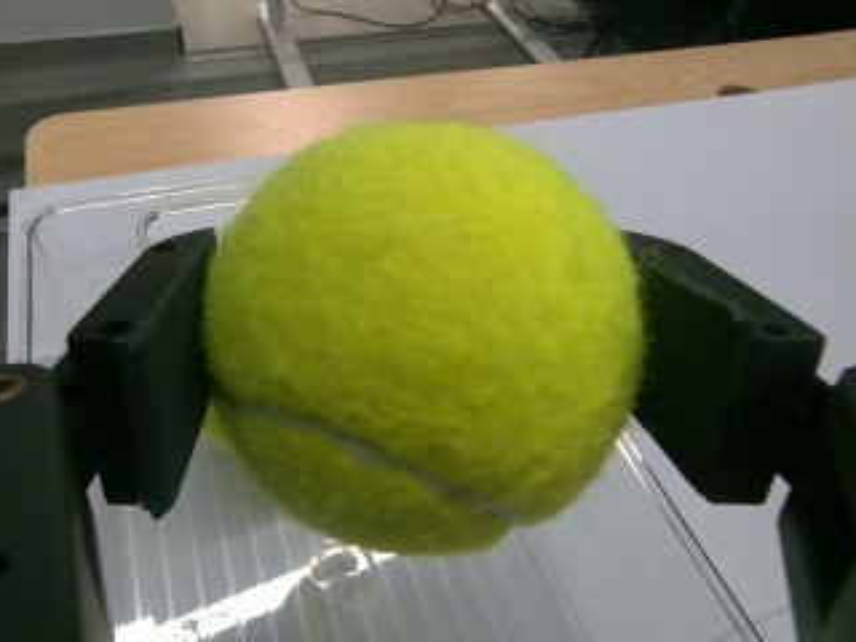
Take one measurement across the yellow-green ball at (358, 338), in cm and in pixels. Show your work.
True size ≈ 6.9 cm
Edge pixels: (204, 338), (643, 338)
Size in pixels = 643 − 204 = 439 px
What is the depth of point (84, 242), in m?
0.24
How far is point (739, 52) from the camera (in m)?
0.54
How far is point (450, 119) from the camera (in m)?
0.43
